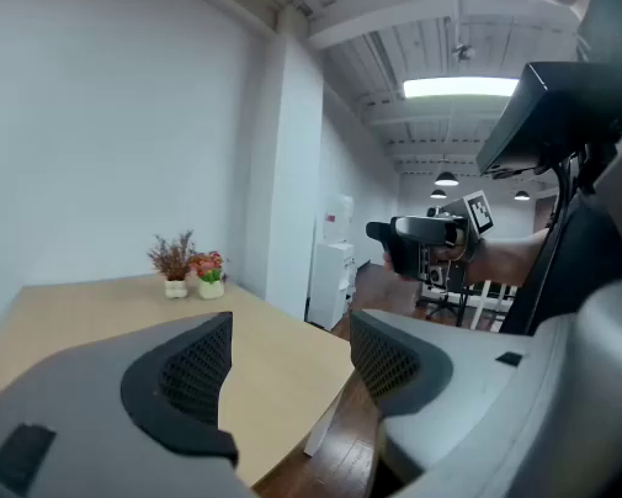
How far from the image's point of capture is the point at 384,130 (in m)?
3.618

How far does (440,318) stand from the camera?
2168 millimetres

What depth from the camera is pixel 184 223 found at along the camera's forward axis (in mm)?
954

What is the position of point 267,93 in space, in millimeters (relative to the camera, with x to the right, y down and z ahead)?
(-309, -1184, 1101)

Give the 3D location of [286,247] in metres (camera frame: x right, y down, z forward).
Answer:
(-0.184, -0.012, 1.392)

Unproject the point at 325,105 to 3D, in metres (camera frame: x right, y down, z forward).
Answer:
(0.231, -1.824, 1.975)

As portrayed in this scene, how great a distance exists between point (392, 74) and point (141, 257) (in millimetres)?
3566

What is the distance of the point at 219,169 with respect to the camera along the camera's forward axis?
42.13 inches

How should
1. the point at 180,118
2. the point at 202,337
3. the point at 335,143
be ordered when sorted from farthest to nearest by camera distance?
1. the point at 335,143
2. the point at 180,118
3. the point at 202,337

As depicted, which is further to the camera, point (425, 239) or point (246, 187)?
point (246, 187)

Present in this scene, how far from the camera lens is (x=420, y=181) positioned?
15.489 feet

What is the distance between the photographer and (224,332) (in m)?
0.083

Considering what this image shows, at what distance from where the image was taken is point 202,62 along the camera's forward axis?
0.717 metres

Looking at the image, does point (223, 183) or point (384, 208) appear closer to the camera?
point (223, 183)

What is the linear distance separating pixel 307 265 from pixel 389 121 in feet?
10.001

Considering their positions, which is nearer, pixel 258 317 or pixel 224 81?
pixel 258 317

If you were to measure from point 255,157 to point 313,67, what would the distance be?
1.114m

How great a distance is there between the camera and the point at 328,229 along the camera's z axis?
1.837 m

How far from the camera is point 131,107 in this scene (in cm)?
52.0

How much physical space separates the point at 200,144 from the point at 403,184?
17.765ft

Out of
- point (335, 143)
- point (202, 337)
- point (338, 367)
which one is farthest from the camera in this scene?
point (335, 143)

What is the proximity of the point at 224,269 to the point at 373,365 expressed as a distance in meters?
1.349

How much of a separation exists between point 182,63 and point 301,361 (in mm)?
1595
